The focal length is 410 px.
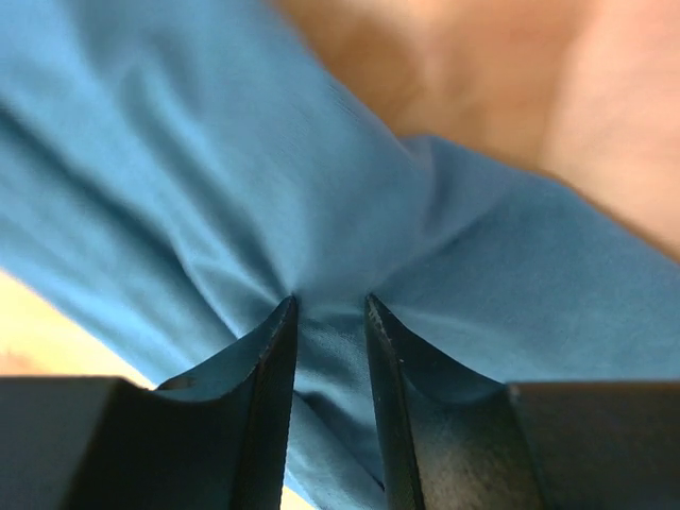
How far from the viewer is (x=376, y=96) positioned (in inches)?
4.31

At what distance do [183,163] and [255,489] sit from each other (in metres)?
0.103

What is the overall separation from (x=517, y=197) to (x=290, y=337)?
0.241 ft

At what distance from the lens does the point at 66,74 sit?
0.450 feet

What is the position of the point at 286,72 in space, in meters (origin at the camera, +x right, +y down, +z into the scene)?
(-0.013, -0.049, 0.112)

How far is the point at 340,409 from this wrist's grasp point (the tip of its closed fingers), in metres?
0.046

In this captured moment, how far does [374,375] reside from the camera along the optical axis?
4.44 inches

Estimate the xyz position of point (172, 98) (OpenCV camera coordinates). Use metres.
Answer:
(-0.051, -0.048, 0.127)

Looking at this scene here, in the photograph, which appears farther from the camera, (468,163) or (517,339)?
(517,339)

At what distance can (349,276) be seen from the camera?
135mm

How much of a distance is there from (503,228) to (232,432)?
92mm

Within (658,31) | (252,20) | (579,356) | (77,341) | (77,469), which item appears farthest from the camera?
(77,341)

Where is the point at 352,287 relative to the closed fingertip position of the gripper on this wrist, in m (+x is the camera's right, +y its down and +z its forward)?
(0.007, -0.009, -0.012)

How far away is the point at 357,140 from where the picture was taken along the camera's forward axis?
0.114m

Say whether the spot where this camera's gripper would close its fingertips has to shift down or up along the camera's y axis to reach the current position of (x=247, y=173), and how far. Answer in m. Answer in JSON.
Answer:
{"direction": "up", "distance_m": 0.046}

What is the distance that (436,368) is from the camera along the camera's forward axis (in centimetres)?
8.4

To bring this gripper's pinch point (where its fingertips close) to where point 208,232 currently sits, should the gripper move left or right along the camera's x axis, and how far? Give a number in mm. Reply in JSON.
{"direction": "left", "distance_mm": 43}

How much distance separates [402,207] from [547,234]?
0.040 m

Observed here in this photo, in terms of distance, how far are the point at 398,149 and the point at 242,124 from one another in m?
0.048

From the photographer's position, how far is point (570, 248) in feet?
0.369

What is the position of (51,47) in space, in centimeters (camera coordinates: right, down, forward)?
(-9.3, -6.8, 13.3)

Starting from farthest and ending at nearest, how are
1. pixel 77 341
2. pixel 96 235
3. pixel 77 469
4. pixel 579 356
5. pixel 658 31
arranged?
pixel 77 341 > pixel 96 235 > pixel 579 356 > pixel 658 31 > pixel 77 469

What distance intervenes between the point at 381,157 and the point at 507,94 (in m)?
0.035

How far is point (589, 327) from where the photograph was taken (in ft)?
0.402

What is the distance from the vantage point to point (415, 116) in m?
0.109

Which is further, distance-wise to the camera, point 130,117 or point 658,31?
point 130,117
